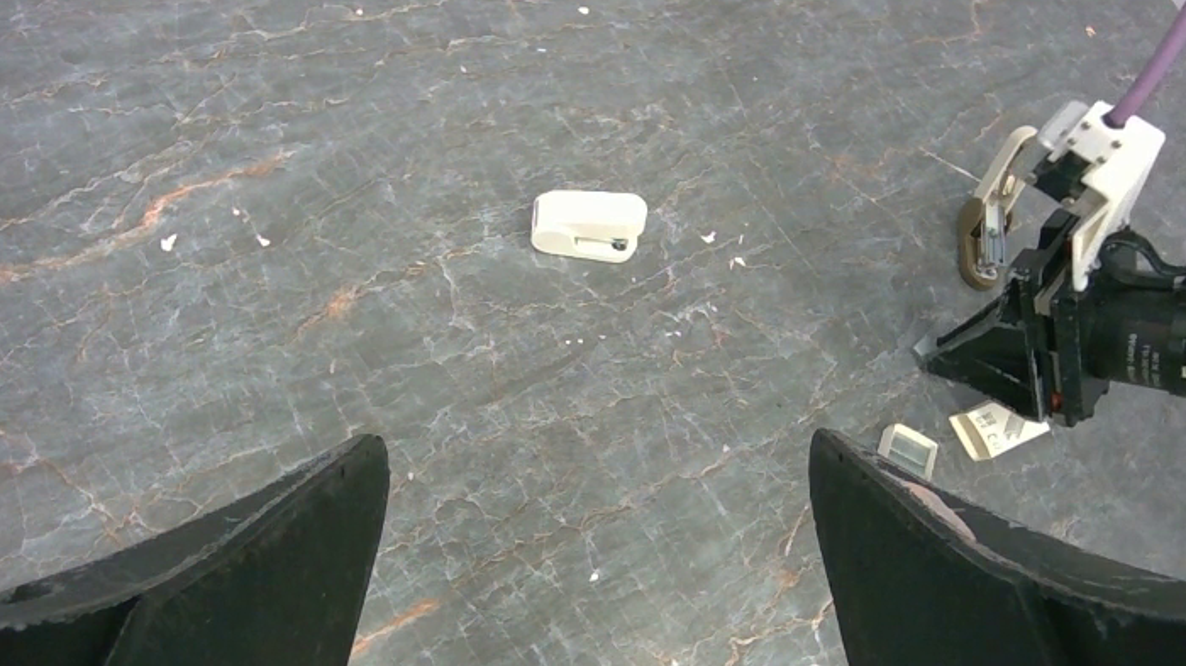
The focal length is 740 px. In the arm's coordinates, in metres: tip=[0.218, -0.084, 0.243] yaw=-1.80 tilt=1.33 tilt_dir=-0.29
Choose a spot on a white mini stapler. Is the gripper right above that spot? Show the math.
White mini stapler: at (590, 222)
Going straight down, the gripper lands at: (497, 597)
Offset right in the picture ≈ 0.041 m
Offset up in the picture ≈ 0.204 m
Picture right, in the arm's axes = (cos(yaw), sin(yaw)) = (cos(-1.80), sin(-1.80)) = (-0.227, -0.974)
Picture up, in the arm's axes = (-sin(yaw), cos(yaw)) = (0.974, -0.227)
Move = offset right × picture right + offset up × picture up = 0.041 × (-0.227, -0.974) + 0.204 × (0.974, -0.227) = (0.189, -0.086) m
Goal = tip + move = (0.218, -0.084) + (0.189, -0.086) = (0.407, -0.170) m
Distance to move = √(0.189² + (-0.086)²) = 0.208 m
Lined up (within 0.02 m)? 0.208 ≥ 0.02, so no
